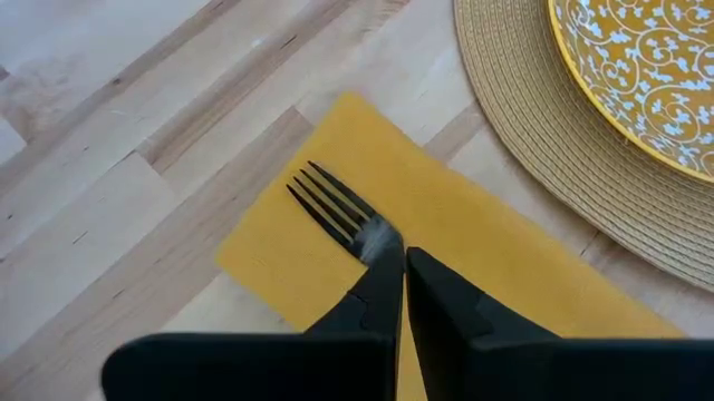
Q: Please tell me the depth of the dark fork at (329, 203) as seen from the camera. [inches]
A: 7.5
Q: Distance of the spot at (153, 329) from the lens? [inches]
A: 7.1
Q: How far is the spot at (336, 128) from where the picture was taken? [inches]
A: 7.9
